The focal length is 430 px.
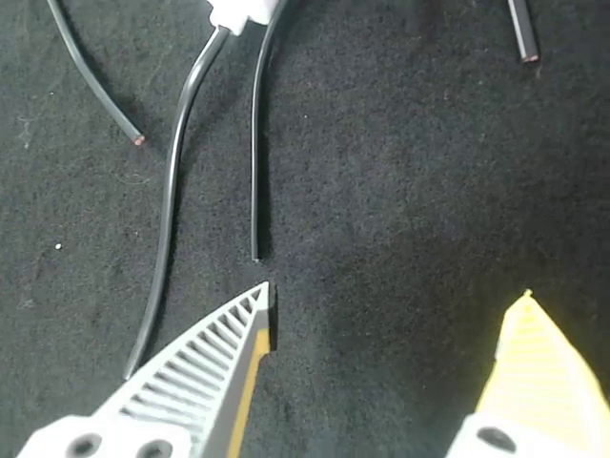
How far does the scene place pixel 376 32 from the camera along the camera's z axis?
0.461 ft

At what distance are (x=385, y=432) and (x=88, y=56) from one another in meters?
0.175

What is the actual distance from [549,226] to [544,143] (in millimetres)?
24

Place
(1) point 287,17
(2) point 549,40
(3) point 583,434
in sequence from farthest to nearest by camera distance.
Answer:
(1) point 287,17 > (2) point 549,40 > (3) point 583,434

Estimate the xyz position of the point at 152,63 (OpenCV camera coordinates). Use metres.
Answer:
(-0.053, -0.060, 0.165)

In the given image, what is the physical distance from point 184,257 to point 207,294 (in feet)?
0.053

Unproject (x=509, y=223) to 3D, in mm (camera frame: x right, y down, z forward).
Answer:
(62, 0, 126)

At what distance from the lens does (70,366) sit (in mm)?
169

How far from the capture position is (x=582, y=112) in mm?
122

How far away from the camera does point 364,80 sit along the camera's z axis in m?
0.141

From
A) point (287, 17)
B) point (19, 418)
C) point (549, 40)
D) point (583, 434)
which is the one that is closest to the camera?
point (583, 434)

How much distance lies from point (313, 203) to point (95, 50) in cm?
11.0

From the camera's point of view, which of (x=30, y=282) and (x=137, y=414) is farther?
(x=30, y=282)

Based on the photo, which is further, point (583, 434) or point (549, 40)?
point (549, 40)

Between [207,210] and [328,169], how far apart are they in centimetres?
4.6

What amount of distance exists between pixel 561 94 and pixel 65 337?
0.190 m

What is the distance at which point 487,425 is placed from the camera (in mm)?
69

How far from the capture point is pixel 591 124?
122mm

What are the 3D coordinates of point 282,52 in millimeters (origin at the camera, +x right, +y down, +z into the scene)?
(-4, -59, 150)

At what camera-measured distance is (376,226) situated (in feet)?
0.450

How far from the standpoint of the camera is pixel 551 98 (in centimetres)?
12.5

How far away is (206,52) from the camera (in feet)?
0.480

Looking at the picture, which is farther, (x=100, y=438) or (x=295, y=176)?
(x=295, y=176)
